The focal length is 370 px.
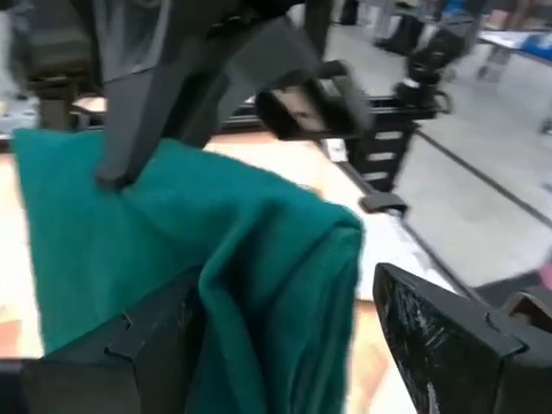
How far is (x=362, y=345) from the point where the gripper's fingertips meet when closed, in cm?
22.1

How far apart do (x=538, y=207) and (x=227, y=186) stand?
248.7 cm

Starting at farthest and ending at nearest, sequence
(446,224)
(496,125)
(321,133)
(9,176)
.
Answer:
(496,125)
(446,224)
(9,176)
(321,133)

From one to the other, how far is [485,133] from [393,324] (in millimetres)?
3237

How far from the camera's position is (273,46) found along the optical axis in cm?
12.6

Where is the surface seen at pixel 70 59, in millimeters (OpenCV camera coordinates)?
(-252, -181, 441)

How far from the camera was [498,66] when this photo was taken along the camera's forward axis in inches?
154.41

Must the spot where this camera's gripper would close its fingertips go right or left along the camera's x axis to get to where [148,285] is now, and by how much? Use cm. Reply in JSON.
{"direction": "left", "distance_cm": 3.9}

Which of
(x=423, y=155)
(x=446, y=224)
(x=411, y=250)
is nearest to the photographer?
(x=411, y=250)

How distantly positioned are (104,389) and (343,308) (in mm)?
55

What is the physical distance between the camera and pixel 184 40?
0.110 meters

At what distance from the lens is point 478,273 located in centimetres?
163.8

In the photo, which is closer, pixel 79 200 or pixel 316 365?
pixel 316 365

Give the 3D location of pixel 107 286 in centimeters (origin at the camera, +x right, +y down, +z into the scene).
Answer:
(-5.0, 2.4, 10.8)

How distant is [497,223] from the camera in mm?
1951

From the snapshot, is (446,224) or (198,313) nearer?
(198,313)

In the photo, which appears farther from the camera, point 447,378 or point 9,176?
point 9,176

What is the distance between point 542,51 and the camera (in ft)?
10.330

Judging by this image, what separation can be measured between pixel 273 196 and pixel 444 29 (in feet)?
2.098

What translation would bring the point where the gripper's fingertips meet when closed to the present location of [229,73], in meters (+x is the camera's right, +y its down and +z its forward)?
(-0.019, -0.064, 0.013)

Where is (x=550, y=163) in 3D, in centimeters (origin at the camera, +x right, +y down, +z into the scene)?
(182.0, -28.7, 257.6)

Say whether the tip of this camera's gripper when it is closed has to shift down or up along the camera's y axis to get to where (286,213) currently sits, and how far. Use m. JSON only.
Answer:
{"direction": "up", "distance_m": 0.019}

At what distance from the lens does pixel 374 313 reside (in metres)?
0.326

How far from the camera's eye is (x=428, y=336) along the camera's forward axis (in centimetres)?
8.1

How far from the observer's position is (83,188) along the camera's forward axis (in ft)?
0.365

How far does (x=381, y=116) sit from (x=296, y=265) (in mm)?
625

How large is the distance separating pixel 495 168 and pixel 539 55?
1438 mm
